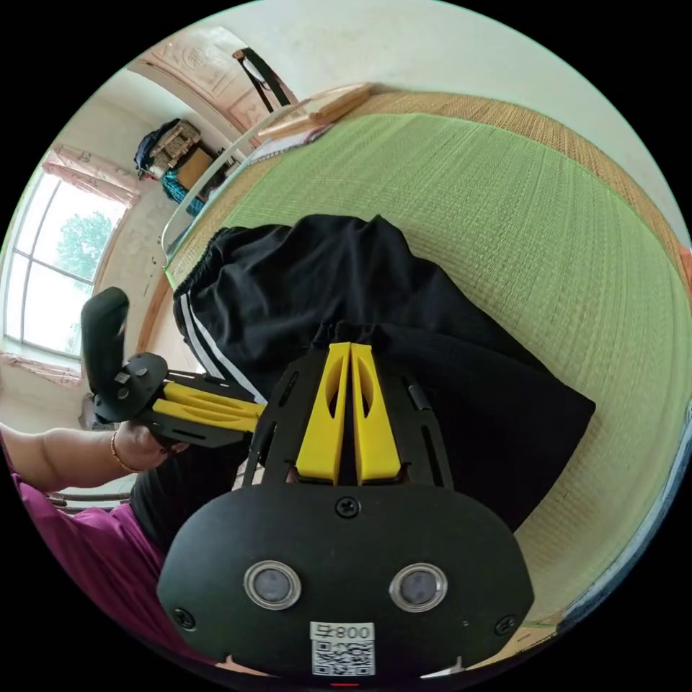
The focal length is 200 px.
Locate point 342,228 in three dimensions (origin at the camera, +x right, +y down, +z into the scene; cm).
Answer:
(-1.2, -17.8, 26.1)

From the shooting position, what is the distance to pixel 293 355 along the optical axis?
0.268 m

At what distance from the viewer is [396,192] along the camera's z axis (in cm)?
27.9

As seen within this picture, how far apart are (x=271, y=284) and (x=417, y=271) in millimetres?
224

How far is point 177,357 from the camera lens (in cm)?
175.1

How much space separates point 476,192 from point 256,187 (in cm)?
62.4

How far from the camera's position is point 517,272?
190 mm

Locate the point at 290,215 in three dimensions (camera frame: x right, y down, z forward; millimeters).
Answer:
(-128, -295, 370)

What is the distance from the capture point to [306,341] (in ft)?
0.861

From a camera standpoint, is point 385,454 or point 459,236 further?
point 459,236

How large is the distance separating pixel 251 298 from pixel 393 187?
317 millimetres

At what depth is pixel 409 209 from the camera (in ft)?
0.865

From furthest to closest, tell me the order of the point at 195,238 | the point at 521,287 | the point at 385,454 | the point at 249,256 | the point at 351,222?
the point at 195,238, the point at 249,256, the point at 351,222, the point at 521,287, the point at 385,454

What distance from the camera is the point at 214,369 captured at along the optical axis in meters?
0.295

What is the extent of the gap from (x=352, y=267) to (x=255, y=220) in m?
0.382

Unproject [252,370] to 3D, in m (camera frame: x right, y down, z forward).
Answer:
(-0.145, 0.026, 0.282)

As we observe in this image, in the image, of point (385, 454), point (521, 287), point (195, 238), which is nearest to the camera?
point (385, 454)

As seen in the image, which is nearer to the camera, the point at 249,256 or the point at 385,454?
the point at 385,454

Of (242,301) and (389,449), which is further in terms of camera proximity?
(242,301)

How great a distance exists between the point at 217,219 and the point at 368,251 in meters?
0.683

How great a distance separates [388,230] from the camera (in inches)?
8.99

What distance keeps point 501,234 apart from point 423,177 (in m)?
0.176

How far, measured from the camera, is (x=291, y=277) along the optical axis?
0.972 feet
